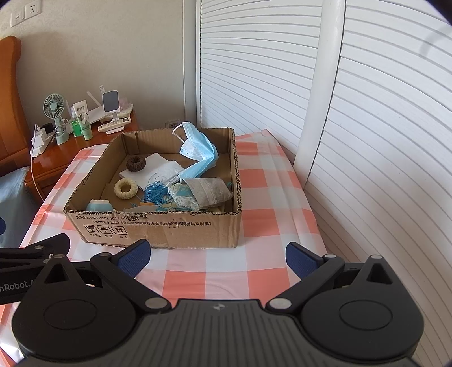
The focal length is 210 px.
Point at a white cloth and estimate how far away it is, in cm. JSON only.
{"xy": [158, 169], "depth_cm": 39.7}
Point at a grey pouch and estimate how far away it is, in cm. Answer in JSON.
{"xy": [209, 189], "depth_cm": 31.4}
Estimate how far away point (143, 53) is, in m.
0.778
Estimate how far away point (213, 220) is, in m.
0.250
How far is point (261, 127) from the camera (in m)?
0.603
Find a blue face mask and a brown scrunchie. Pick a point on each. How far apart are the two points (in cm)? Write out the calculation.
Blue face mask: pixel (200, 147), depth ≈ 38.6 cm
Brown scrunchie: pixel (136, 163), depth ≈ 38.2 cm
Gap in the image plane ≈ 12.9 cm
Depth gap = 38.6 − 38.2 = 0.4 cm
Distance = √(gap in the image plane² + depth gap²) = √(12.9² + 0.4²) = 12.9 cm
